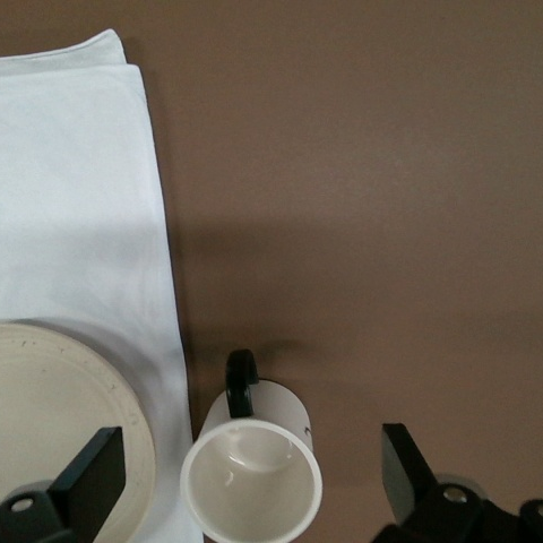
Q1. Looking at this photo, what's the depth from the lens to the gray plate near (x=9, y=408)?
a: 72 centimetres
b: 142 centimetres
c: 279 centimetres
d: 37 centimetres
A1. d

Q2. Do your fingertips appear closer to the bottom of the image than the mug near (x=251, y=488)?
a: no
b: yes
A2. a

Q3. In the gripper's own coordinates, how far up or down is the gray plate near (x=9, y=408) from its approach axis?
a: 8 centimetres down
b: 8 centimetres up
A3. a

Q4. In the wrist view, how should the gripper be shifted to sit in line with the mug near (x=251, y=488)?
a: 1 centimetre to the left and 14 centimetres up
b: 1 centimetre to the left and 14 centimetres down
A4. b

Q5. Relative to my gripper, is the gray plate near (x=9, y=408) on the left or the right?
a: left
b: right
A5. a

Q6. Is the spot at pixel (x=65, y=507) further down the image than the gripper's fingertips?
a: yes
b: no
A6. a

